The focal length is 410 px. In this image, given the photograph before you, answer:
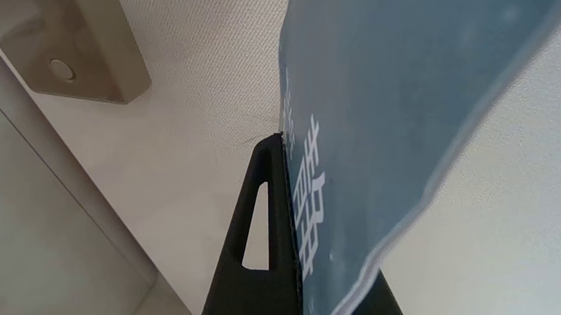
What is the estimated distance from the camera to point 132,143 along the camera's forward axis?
0.935 ft

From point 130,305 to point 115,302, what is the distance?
0.211 feet

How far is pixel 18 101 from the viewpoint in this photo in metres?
0.56

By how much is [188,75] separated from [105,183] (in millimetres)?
181

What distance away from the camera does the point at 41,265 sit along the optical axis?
69.9cm

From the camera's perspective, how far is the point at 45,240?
69.8 cm

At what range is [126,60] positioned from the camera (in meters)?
0.21

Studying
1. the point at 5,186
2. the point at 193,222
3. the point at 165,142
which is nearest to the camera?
the point at 165,142

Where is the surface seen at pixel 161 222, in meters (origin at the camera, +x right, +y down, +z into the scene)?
(-0.114, 0.062, 0.375)

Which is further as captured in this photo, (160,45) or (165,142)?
(165,142)

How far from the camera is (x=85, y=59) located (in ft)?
0.67

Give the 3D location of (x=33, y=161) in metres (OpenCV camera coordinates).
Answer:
(-0.419, 0.007, 0.650)

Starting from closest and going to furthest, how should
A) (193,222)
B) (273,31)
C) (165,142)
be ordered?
(273,31)
(165,142)
(193,222)

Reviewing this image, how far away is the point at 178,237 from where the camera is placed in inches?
15.40

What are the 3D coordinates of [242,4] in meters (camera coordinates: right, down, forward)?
(-0.017, -0.066, 0.175)

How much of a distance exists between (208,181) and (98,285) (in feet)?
2.34

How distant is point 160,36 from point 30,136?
1.717 feet

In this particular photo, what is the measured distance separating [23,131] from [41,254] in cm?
24.5

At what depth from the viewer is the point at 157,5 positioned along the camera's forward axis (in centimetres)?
18.9

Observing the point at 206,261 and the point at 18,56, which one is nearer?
the point at 18,56

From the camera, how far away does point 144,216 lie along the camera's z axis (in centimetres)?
37.8

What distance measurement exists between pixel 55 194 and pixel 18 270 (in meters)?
0.14

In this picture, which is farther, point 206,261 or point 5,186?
point 5,186
